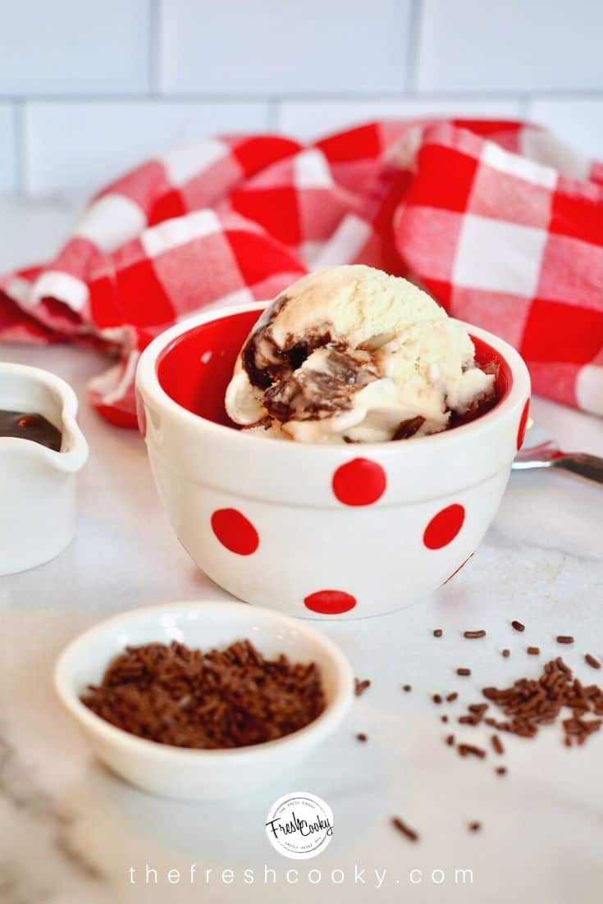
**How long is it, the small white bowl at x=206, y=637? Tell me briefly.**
The object referred to as the small white bowl at x=206, y=637 is roughly 8 centimeters long.

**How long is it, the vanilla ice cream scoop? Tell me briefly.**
The object referred to as the vanilla ice cream scoop is roughly 8 centimeters long.

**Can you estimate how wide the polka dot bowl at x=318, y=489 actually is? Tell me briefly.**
In reality, the polka dot bowl at x=318, y=489 is 11 centimeters wide.

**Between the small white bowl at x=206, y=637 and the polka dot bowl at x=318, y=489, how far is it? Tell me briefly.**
The polka dot bowl at x=318, y=489 and the small white bowl at x=206, y=637 are 5 centimeters apart.

